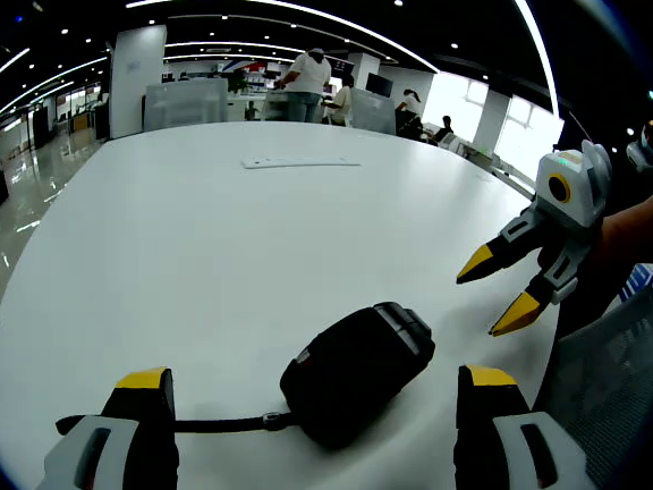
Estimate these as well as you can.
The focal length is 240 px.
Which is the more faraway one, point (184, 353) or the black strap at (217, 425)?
point (184, 353)
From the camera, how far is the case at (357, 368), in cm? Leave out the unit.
9.7
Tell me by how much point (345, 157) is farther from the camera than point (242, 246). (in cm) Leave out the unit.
39.3
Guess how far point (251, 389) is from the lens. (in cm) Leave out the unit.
13.7
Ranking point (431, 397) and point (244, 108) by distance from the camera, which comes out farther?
point (244, 108)
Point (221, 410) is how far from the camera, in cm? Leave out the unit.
11.8
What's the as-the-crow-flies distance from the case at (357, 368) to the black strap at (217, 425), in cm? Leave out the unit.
10.2
